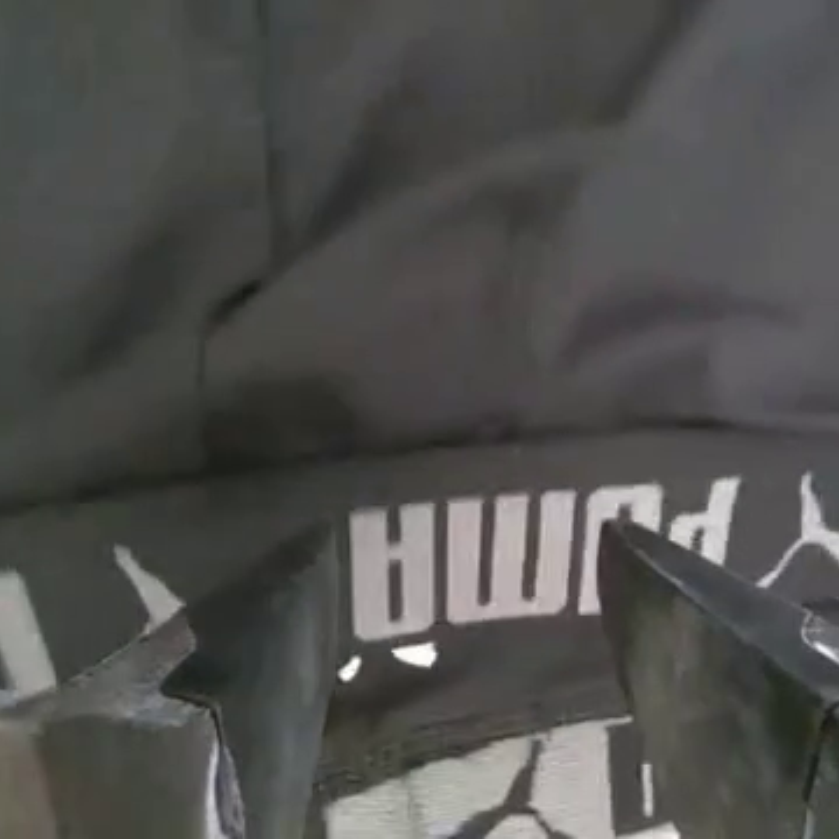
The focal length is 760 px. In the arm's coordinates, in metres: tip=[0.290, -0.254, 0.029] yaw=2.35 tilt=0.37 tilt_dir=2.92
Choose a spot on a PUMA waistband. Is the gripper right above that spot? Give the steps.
PUMA waistband: pixel (532, 560)
Where the gripper would land: (404, 509)
Error right in the image ≈ 0.025 m
Error up in the image ≈ -0.010 m
Image right, in the arm's axes = (cos(yaw), sin(yaw)) = (cos(2.35), sin(2.35)) = (-0.703, 0.711)
Image up, in the arm's axes = (-sin(yaw), cos(yaw)) = (-0.711, -0.703)
Move = error right · image right + error up · image up = 0.025 · (-0.703, 0.711) + (-0.010) · (-0.711, -0.703) = (-0.010, 0.025) m
Goal = tip + move = (0.290, -0.254) + (-0.010, 0.025) = (0.280, -0.229) m
Distance to move = √((-0.010)² + 0.025²) = 0.027 m
Lined up (within 0.02 m)? 0.027 ≥ 0.02, so no
